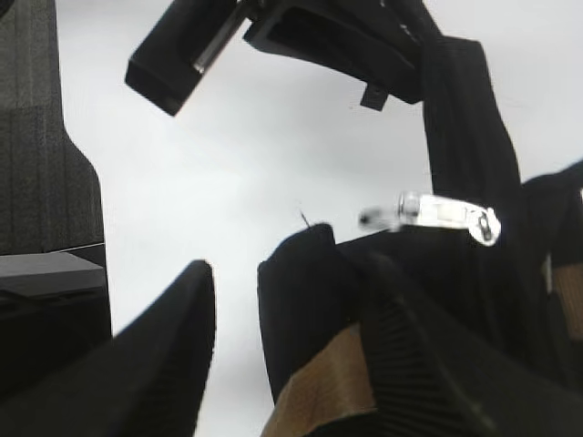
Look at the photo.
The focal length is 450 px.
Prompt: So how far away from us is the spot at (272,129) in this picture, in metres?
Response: Roughly 0.367 metres.

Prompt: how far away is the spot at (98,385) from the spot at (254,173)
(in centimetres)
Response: Roughly 29.4 centimetres.

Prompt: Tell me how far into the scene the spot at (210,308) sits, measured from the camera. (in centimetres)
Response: Estimated at 11.1 centimetres.

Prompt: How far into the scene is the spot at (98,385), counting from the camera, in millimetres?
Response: Its depth is about 67 millimetres.

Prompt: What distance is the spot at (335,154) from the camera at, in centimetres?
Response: I'd say 35.8 centimetres.

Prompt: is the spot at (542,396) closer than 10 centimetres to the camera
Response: yes

